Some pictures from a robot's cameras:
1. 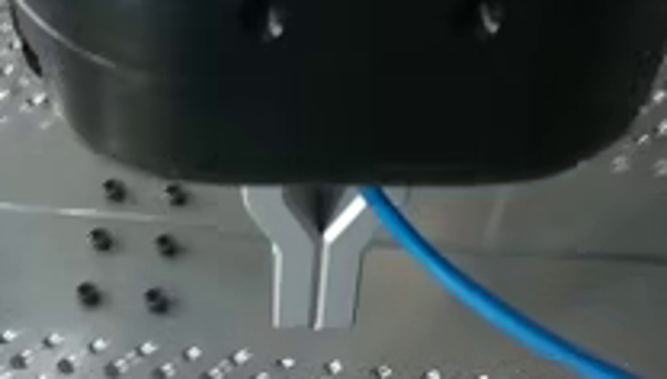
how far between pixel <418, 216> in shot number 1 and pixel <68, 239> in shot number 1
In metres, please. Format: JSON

{"result_m": 0.161}

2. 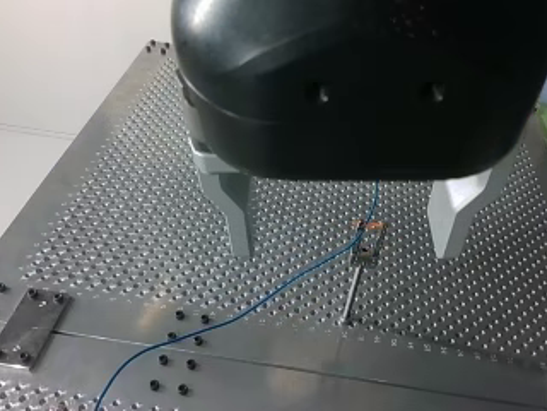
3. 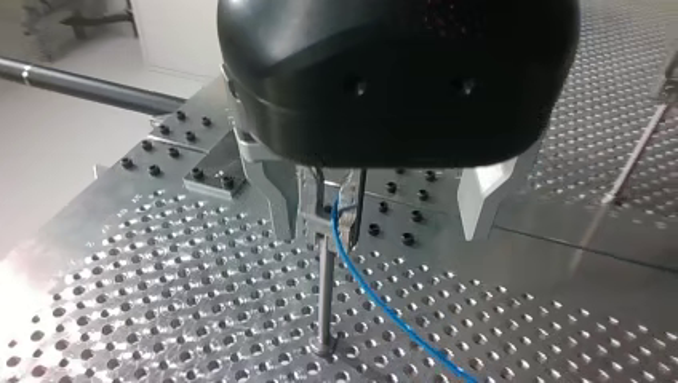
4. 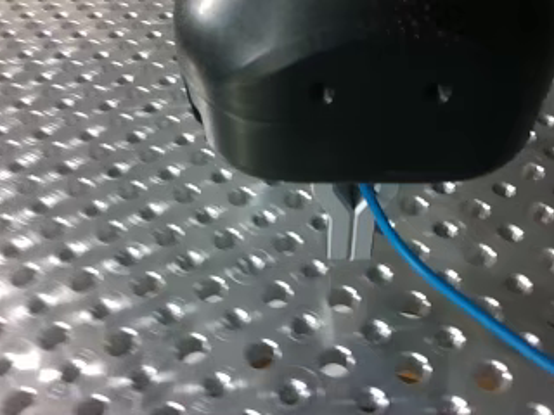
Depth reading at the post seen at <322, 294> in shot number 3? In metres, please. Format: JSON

{"result_m": 0.289}

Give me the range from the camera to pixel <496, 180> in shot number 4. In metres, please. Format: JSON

{"result_m": 0.180}

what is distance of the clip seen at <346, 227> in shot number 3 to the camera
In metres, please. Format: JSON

{"result_m": 0.238}

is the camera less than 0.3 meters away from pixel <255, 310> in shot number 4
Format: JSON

{"result": true}

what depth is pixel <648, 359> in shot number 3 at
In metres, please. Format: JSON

{"result_m": 0.333}

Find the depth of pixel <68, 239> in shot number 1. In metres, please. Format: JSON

{"result_m": 0.436}

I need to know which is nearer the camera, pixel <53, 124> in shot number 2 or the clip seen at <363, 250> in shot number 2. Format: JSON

{"result": "clip seen at <363, 250> in shot number 2"}

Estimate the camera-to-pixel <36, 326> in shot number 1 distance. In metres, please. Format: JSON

{"result_m": 0.406}

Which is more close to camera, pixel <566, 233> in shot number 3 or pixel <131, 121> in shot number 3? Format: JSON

{"result": "pixel <566, 233> in shot number 3"}

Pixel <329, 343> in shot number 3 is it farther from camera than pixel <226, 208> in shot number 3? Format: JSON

{"result": false}

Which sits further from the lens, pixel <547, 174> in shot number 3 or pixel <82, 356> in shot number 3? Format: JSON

{"result": "pixel <547, 174> in shot number 3"}

